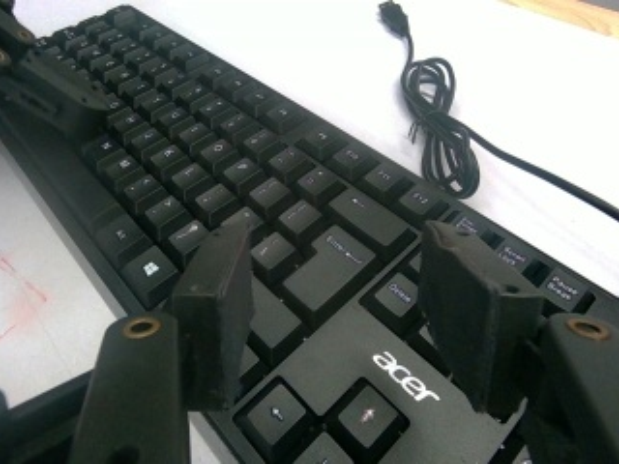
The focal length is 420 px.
What's the distance from my viewpoint to point (329, 213) (inches)? Answer: about 6.8 inches
Pick the nearer of point (300, 318) and point (146, 329). Answer: point (146, 329)
Which sits further from the lens, point (401, 300) or point (4, 99)? Answer: point (4, 99)
Estimate depth: point (432, 93). I need it in inches. Answer: about 10.2 inches
Please report the distance between the lens and point (478, 323). I need it in inches. Answer: about 3.0 inches
